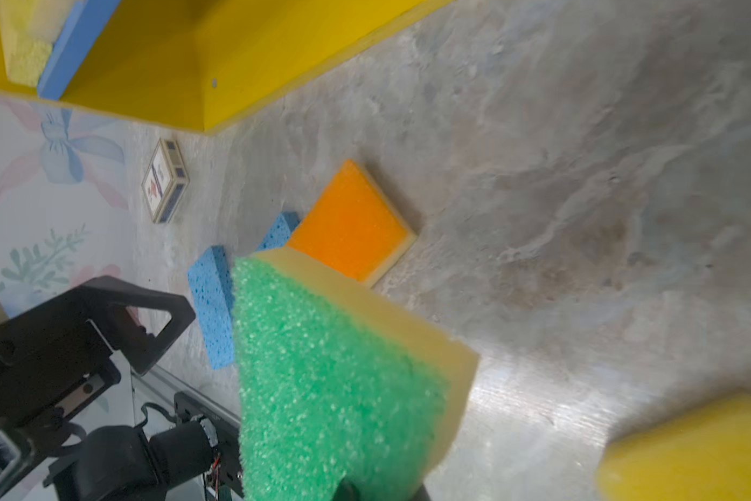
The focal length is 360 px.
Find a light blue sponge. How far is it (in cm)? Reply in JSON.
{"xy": [208, 274], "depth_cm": 40.5}
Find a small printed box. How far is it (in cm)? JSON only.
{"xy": [165, 183], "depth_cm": 44.1}
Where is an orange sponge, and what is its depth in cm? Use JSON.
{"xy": [355, 234], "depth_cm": 24.7}
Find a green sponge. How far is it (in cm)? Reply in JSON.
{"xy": [355, 380], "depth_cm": 8.0}
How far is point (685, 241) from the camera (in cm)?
15.7
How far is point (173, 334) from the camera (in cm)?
22.3
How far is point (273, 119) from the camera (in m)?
0.33
